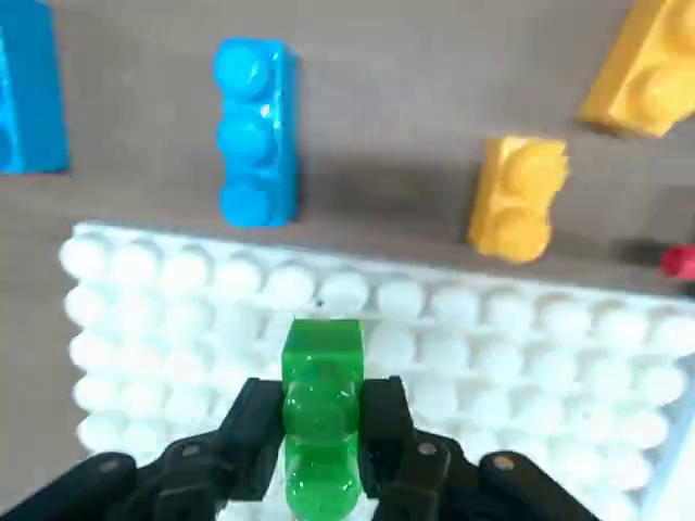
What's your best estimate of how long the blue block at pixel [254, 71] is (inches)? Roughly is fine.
3 inches
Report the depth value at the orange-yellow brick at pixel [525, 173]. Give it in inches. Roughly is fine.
8 inches
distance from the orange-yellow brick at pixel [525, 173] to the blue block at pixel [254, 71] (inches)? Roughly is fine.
5 inches
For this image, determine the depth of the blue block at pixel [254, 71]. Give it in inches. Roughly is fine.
8 inches
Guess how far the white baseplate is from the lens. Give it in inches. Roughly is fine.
10 inches
